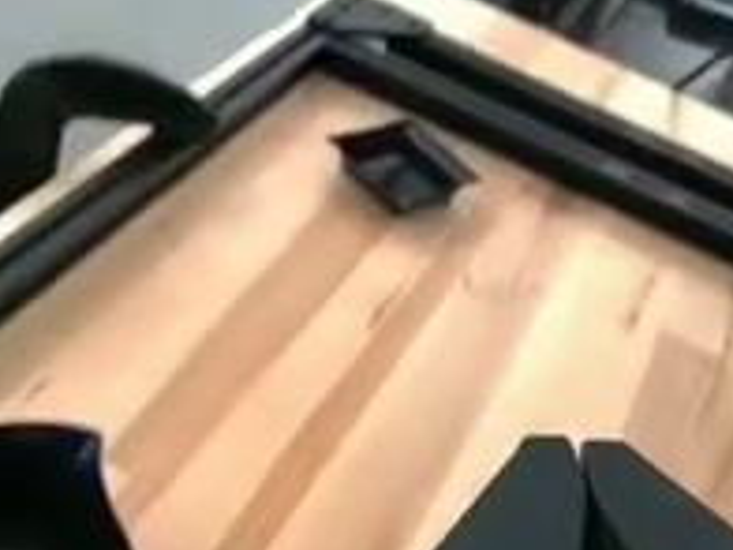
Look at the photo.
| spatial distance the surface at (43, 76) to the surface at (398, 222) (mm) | 186 |
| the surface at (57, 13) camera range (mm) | 2491 |
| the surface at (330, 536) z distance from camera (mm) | 457 |
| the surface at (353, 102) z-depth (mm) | 715 |
